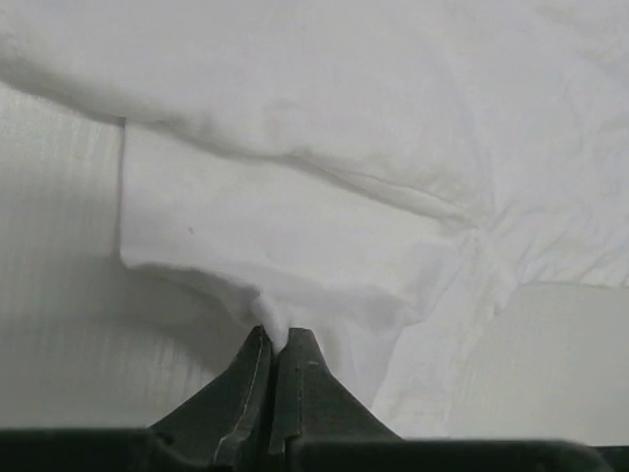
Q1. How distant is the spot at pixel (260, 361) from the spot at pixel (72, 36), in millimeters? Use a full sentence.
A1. The distance separating the spot at pixel (72, 36) and the spot at pixel (260, 361) is roughly 105 millimeters.

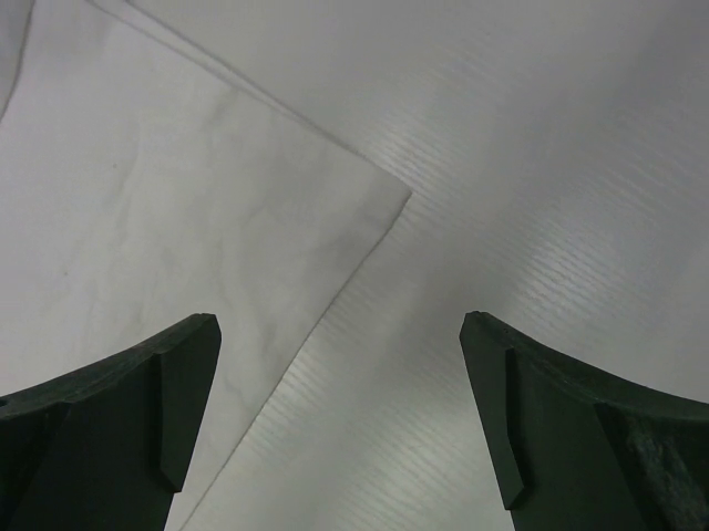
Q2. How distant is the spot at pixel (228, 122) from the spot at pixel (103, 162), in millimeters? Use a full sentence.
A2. The distance separating the spot at pixel (103, 162) and the spot at pixel (228, 122) is roughly 72 millimeters.

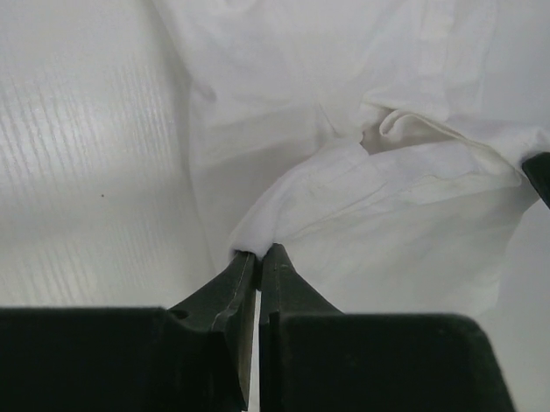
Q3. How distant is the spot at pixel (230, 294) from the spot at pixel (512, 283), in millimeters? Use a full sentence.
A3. The distance separating the spot at pixel (512, 283) and the spot at pixel (230, 294) is roughly 361 millimeters.

